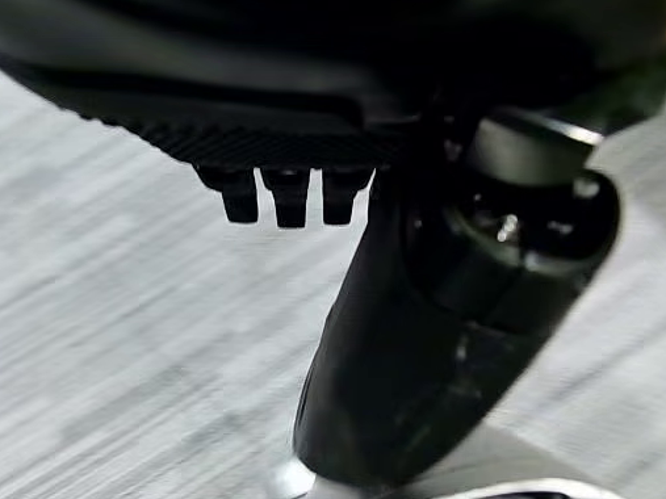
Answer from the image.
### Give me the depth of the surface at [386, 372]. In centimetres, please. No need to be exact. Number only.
7

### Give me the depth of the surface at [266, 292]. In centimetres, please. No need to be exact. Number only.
67

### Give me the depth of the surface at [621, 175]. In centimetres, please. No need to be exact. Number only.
68

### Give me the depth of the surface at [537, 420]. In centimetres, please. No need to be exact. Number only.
54

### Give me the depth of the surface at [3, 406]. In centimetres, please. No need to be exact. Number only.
62

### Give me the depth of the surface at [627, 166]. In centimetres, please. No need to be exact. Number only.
69

